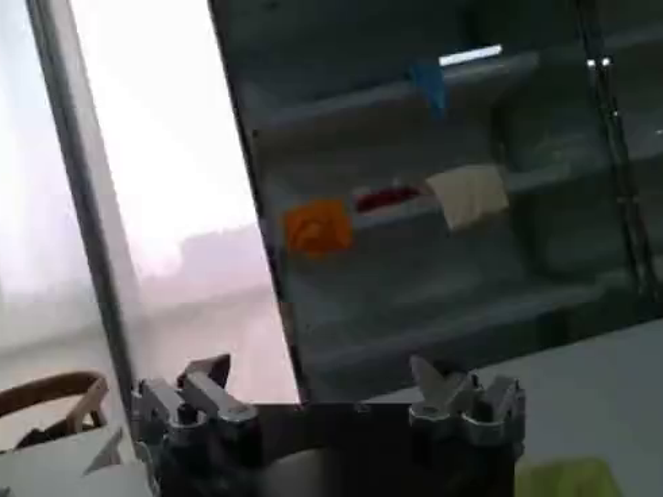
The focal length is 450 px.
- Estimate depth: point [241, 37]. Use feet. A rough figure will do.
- 5 feet
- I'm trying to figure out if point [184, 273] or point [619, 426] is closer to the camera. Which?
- point [619, 426]
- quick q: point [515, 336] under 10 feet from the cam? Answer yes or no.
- yes
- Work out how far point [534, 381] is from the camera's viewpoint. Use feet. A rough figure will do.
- 2 feet
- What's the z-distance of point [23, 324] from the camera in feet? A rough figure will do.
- 6 feet
